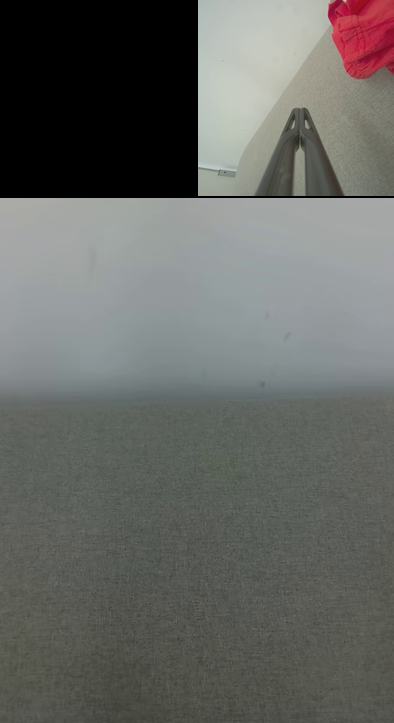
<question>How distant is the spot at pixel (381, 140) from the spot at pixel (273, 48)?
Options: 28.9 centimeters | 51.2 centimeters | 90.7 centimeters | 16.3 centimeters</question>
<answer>51.2 centimeters</answer>
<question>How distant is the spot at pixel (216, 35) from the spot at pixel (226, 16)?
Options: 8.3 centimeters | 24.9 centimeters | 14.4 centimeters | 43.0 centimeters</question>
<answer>8.3 centimeters</answer>
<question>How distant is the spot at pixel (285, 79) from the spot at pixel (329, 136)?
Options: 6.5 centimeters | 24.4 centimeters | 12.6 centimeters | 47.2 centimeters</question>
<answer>47.2 centimeters</answer>
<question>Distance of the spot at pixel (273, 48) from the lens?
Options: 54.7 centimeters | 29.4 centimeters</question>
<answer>54.7 centimeters</answer>
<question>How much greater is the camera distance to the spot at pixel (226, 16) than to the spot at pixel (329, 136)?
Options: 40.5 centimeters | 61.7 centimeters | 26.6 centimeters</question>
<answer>26.6 centimeters</answer>
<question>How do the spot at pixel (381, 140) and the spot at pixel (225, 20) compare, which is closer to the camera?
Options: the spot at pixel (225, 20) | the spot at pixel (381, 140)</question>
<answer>the spot at pixel (381, 140)</answer>
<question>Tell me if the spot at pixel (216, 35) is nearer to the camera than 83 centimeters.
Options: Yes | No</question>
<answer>Yes</answer>
